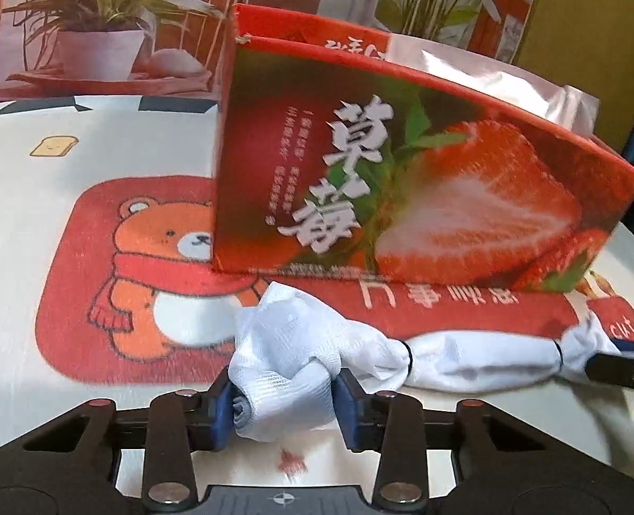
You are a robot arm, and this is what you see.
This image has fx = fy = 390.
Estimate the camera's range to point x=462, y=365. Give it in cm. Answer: 17.8
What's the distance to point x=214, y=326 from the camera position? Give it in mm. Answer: 188
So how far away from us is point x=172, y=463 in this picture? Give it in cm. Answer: 6.5
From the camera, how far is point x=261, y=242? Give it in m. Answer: 0.206
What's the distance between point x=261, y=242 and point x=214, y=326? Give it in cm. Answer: 5.0
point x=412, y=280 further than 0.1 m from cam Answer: yes
